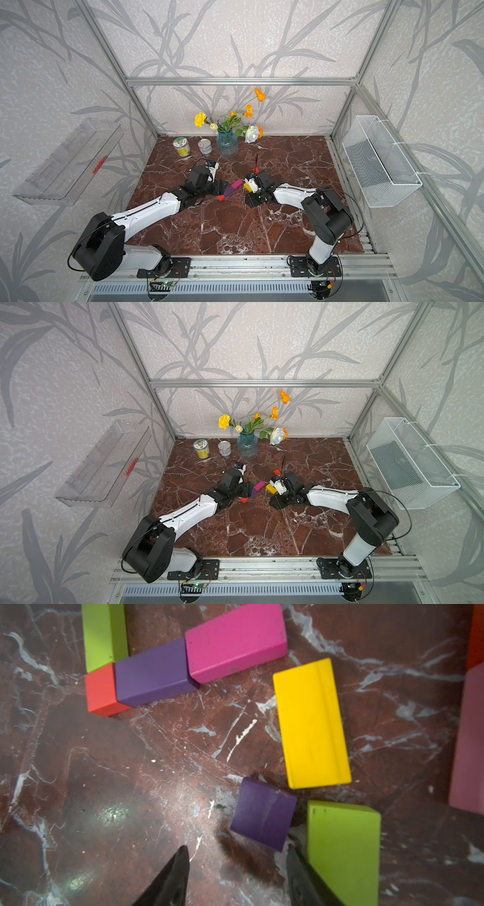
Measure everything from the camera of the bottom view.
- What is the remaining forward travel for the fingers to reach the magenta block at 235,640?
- That'd be 55 mm.
